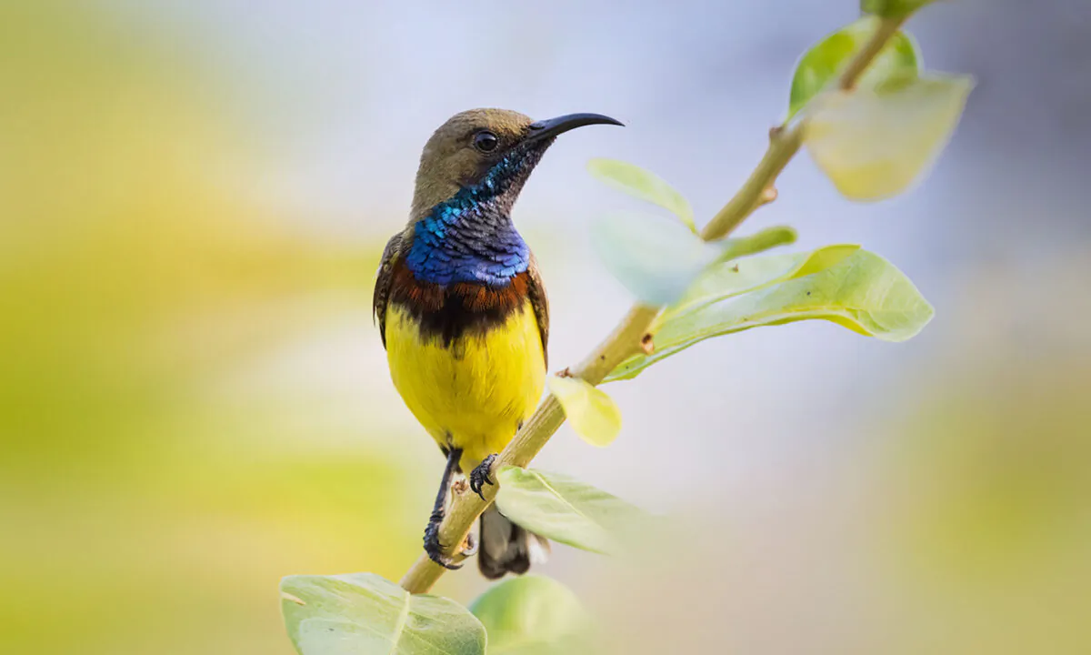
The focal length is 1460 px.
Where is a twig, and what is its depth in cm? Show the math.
Location: (632, 324)
Opposite edges: (405, 586), (902, 18)
Size in pixels = √((902 − 405)² + (586 − 18)²) = 755 px
Actual size ≈ 11.5 cm
Depth = focal length × actual size ÷ size in pixels = 1460 × 11.5 ÷ 755 = 22.2 cm
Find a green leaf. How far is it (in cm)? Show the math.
Location: (793, 300)
Opposite edges: (607, 377), (915, 287)
Size in pixels = √((915 − 607)² + (377 − 287)²) = 321 px
Actual size ≈ 5.0 cm
Depth = focal length × actual size ÷ size in pixels = 1460 × 5.0 ÷ 321 = 22.7 cm
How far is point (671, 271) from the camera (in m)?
0.201
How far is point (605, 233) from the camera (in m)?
0.203
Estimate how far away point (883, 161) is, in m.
0.201
